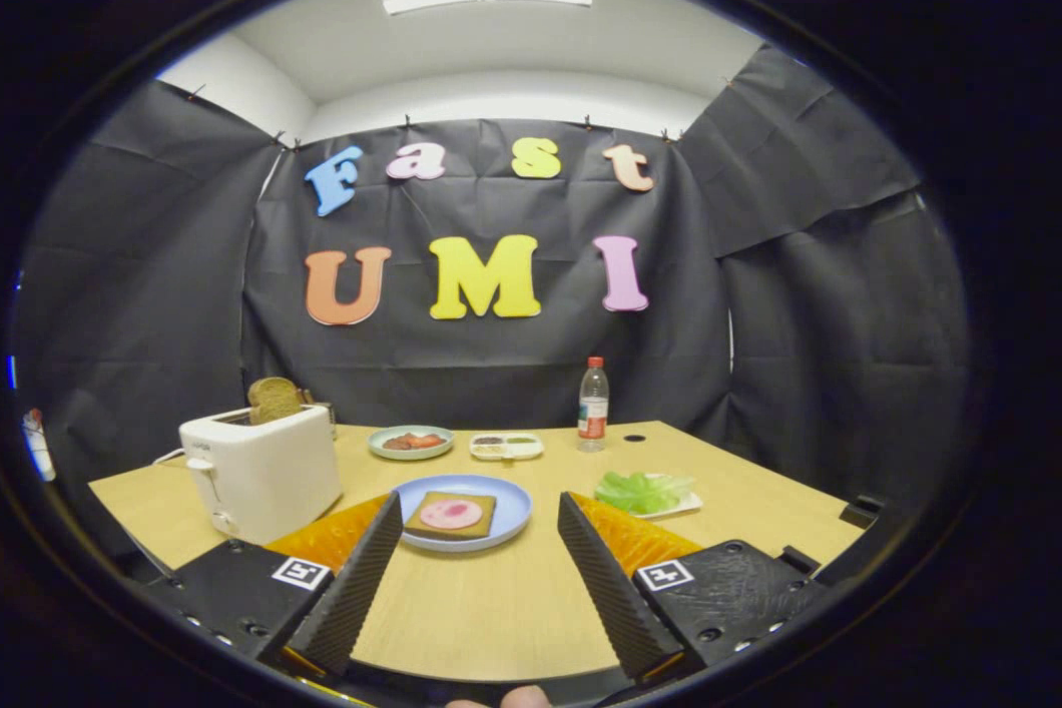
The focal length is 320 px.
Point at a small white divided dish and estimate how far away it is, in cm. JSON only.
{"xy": [506, 447], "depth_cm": 69.0}
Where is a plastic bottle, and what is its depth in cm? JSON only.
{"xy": [593, 406], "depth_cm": 65.2}
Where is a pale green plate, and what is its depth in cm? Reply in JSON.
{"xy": [411, 455], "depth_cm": 60.6}
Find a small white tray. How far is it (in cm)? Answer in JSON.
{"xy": [683, 506], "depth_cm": 34.3}
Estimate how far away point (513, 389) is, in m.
1.013
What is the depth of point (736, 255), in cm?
85.1
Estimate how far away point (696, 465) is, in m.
0.508
